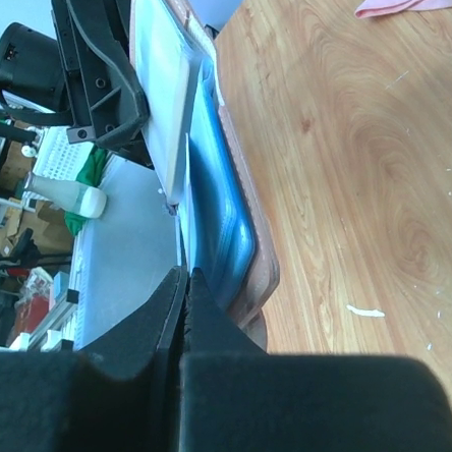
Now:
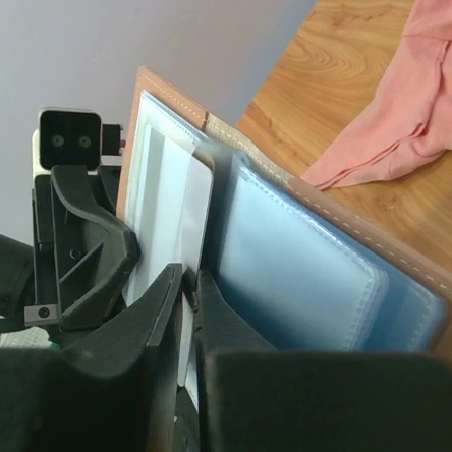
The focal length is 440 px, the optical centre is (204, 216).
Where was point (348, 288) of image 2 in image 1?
moved
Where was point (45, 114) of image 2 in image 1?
out of view
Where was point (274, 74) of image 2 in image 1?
out of view
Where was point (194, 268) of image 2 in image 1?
moved
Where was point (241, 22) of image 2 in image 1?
out of view
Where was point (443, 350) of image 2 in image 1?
on the gripper
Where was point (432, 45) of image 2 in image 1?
out of view
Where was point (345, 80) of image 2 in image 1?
out of view
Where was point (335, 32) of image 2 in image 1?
out of view
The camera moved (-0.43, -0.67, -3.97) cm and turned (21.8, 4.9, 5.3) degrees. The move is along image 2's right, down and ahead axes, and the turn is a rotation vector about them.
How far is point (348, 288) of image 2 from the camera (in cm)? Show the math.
In image 1: it moved, so can't triangulate
Depth ~ 9.2 cm
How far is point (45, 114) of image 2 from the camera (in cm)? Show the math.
In image 1: out of view, so can't triangulate
Depth ~ 29.2 cm
